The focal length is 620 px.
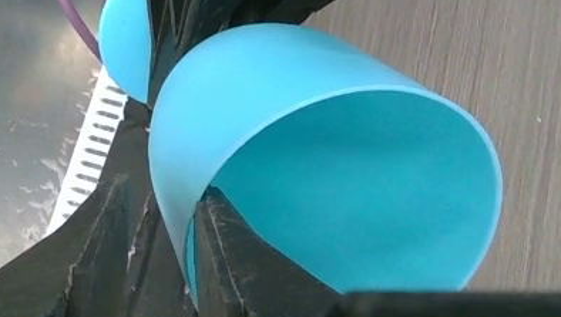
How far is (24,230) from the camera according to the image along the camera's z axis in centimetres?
45.9

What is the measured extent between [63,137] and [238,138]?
383 mm

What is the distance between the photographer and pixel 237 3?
213mm

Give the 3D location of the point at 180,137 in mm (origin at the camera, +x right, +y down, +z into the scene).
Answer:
(-26, -5, 154)

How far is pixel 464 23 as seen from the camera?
1.816 feet

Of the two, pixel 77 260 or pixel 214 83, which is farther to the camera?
pixel 214 83

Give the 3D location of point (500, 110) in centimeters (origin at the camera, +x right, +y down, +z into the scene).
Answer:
(17.6, -4.1, 54.2)

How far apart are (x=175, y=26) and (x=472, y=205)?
12.7cm

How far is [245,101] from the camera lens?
0.467 feet

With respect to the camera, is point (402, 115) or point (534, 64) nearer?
point (402, 115)

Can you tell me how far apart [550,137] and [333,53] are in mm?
435

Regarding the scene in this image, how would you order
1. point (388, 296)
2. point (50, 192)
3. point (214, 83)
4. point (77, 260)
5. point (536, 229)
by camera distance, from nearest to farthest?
point (388, 296) < point (77, 260) < point (214, 83) < point (50, 192) < point (536, 229)

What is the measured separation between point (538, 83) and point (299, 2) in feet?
1.29

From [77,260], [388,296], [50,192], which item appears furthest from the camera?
[50,192]

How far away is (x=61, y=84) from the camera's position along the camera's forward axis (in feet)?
1.59

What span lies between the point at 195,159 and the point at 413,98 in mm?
59

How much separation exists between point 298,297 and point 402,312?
47 mm

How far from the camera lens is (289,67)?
0.15 metres

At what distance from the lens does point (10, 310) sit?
68 millimetres

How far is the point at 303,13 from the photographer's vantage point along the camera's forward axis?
0.746 feet

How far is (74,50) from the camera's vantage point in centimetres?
49.3

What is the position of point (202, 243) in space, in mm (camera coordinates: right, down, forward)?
(-15, 16, 116)

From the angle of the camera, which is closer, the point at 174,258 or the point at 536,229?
the point at 174,258
